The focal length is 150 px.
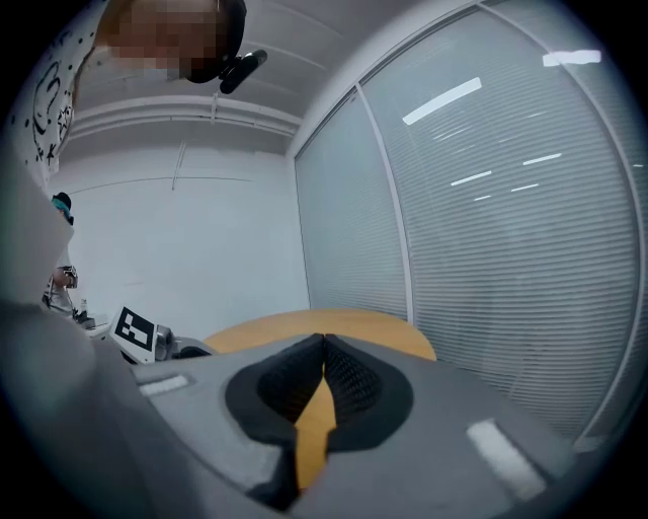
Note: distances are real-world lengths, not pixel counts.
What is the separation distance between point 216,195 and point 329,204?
4.213 ft

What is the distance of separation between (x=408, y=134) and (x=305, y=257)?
54.23 inches

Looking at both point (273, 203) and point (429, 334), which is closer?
point (429, 334)

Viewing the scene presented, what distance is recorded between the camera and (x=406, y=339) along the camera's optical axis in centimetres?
48.0

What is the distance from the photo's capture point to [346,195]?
108.0cm

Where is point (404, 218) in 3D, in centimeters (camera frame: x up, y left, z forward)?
(20.5, -41.2, 73.7)

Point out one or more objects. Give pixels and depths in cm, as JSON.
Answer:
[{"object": "table", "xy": [303, 327], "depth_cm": 73.0}]

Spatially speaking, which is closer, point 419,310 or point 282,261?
point 419,310

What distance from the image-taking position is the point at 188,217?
1237mm

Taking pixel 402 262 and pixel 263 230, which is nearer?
pixel 402 262

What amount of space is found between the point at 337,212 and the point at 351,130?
26.09 inches

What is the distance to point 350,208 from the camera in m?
1.057

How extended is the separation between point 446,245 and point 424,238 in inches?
4.22

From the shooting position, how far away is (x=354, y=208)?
3.359ft

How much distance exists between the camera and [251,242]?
1.574 metres

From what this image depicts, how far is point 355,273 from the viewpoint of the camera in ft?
3.451

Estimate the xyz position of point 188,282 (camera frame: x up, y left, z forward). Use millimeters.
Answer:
(-237, 1307, 1166)

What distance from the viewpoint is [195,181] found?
51.25 inches
